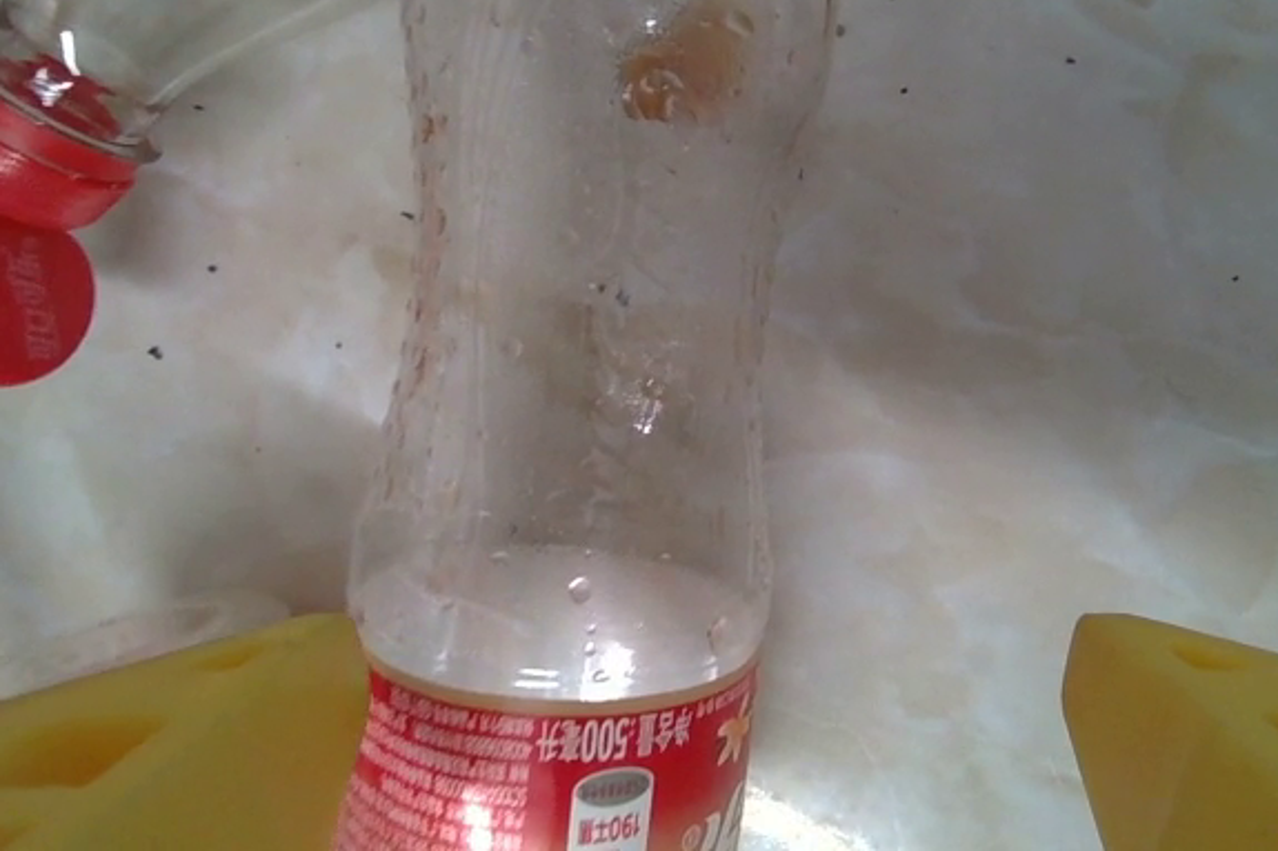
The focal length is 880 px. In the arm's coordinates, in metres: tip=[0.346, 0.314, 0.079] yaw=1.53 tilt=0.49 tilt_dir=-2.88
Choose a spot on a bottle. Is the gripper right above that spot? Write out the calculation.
Bottle: at (574, 716)
Where the gripper would land: (770, 531)
Error right in the image ≈ -0.019 m
Error up in the image ≈ -0.011 m
Image right, in the arm's axes = (cos(yaw), sin(yaw)) = (cos(1.53), sin(1.53)) = (0.041, 0.999)
Image up, in the arm's axes = (-sin(yaw), cos(yaw)) = (-0.999, 0.041)
Move = error right × image right + error up × image up = -0.019 × (0.041, 0.999) + (-0.011) × (-0.999, 0.041) = (0.010, -0.019) m
New position = tip + move = (0.346, 0.314) + (0.010, -0.019) = (0.356, 0.295) m
Distance to move = √(0.010² + (-0.019)²) = 0.021 m
Lined up (within 0.02 m)? 0.021 ≥ 0.02, so no
